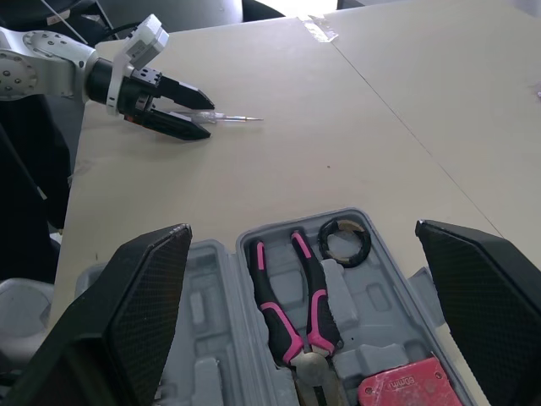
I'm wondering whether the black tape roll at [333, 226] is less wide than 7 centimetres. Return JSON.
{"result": true}
